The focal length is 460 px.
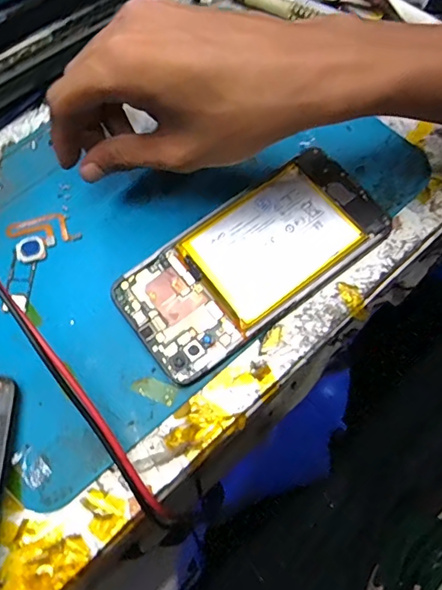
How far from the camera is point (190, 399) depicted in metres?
0.245

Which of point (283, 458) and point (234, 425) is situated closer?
point (234, 425)

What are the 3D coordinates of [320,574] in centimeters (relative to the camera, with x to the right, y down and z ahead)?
(9.9, 27.8, 46.1)

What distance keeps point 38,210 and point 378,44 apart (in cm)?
20.8

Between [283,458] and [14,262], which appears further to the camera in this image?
[283,458]

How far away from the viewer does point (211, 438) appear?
23.7cm

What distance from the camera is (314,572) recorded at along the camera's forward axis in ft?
1.520

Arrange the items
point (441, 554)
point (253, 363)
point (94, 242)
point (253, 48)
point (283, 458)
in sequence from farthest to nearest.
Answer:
point (283, 458)
point (441, 554)
point (94, 242)
point (253, 363)
point (253, 48)

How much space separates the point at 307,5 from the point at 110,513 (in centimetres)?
34.3

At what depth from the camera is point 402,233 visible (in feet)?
0.890

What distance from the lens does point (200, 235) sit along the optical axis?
0.266 metres

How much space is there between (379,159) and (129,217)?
0.158m

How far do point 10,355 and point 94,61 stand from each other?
0.156m

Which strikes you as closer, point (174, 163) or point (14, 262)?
point (174, 163)

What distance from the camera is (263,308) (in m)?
0.249

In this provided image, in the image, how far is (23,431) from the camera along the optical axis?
0.240 m

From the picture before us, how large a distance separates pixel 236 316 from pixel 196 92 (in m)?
0.112

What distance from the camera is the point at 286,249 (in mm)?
262

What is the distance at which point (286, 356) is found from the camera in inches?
9.83

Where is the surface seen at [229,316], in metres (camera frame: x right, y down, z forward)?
(0.005, 0.012, 0.250)

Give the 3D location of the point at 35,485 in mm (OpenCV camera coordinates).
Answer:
(-93, 95, 231)

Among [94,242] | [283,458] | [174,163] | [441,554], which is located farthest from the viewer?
[283,458]

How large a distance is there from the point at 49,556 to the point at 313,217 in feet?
0.729
